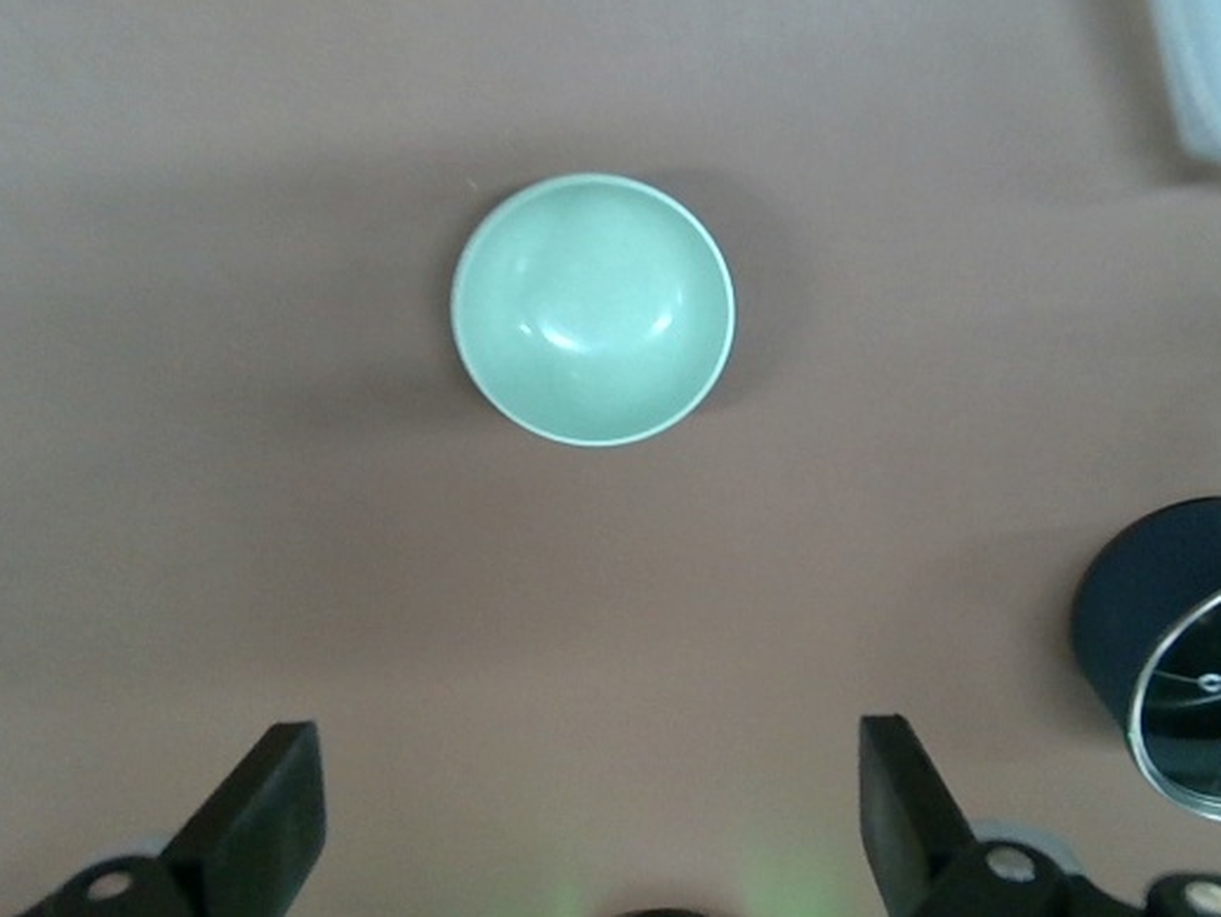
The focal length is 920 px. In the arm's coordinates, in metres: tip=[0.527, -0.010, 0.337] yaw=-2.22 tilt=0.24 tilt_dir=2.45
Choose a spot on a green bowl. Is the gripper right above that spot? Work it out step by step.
Green bowl: at (592, 312)
Where the gripper would land: (633, 285)
Offset right in the image ≈ -0.021 m
Offset up in the image ≈ -0.015 m
Image right, in the arm's axes = (cos(yaw), sin(yaw)) = (cos(-2.22), sin(-2.22)) = (-0.605, -0.797)
Image up, in the arm's axes = (-sin(yaw), cos(yaw)) = (0.797, -0.605)
Move = offset right × image right + offset up × image up = -0.021 × (-0.605, -0.797) + (-0.015) × (0.797, -0.605) = (0.001, 0.026) m
New position = tip + move = (0.527, -0.010) + (0.001, 0.026) = (0.528, 0.016) m
Distance to move = √(0.001² + 0.026²) = 0.026 m
Lined up (within 0.02 m)? 0.026 ≥ 0.02, so no
